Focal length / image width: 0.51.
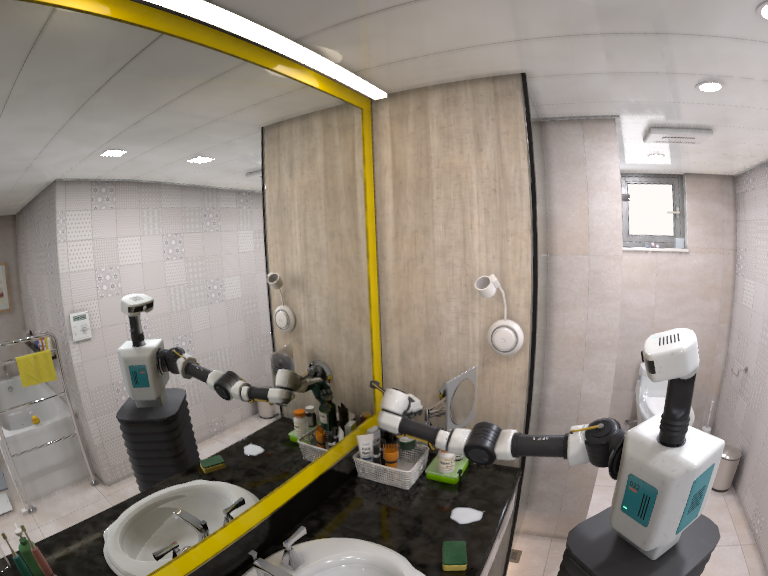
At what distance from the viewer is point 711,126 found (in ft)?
4.301

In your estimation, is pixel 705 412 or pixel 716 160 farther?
pixel 705 412

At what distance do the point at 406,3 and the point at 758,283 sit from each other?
2792mm

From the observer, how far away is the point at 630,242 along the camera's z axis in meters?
2.716

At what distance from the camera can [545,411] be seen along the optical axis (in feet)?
5.867

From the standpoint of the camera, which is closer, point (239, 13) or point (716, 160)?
point (239, 13)

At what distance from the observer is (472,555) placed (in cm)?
91.4

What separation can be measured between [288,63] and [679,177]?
9.836 ft

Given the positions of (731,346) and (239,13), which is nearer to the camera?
(239,13)

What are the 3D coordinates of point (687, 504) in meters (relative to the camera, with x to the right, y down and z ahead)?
(0.607, 0.433, 0.539)

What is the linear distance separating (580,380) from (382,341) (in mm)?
982

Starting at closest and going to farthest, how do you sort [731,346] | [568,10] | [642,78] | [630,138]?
[568,10] < [642,78] < [630,138] < [731,346]

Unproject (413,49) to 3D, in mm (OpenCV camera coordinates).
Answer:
(86, -693, 1001)

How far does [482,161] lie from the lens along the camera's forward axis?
126.0 centimetres

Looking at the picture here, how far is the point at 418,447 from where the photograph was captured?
4.654 feet

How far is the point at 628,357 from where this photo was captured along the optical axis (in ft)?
9.074

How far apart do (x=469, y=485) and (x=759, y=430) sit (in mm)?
2111

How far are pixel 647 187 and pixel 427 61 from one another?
2.477 m

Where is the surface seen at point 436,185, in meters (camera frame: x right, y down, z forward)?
(0.185, -0.361, 1.350)

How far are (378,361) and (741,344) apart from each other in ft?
8.987

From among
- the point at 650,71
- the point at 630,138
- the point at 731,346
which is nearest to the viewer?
the point at 650,71

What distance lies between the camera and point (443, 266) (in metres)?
1.381

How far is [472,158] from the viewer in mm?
1275
